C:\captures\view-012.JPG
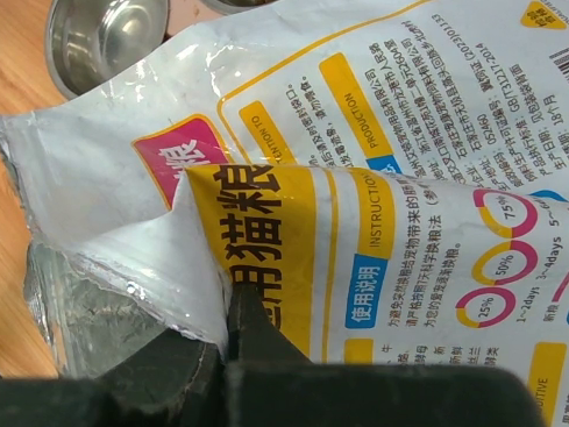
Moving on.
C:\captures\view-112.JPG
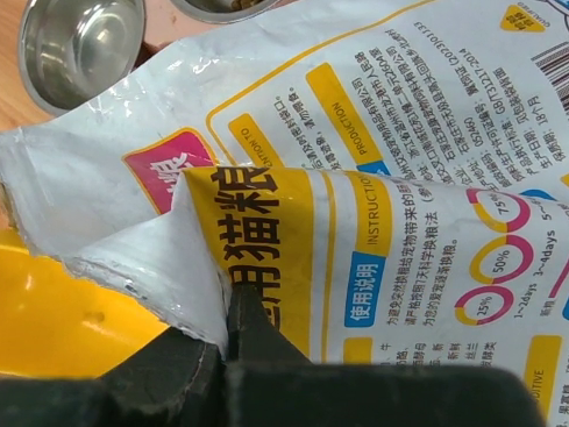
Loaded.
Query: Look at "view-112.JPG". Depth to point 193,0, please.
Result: It's 14.8 inches away.
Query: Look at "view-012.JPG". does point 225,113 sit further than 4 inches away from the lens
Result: yes
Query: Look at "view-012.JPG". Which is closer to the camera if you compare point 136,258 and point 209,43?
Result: That would be point 136,258.
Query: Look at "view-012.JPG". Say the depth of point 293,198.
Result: Depth: 5.7 inches.
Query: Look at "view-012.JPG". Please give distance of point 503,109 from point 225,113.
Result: About 4.3 inches apart.
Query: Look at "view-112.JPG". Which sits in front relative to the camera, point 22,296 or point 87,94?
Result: The closer one is point 22,296.
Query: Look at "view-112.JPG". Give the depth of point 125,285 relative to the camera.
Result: Roughly 4.0 inches.
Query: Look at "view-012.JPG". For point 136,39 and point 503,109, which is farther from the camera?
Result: That's point 136,39.
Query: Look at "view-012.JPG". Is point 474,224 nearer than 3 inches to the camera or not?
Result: no
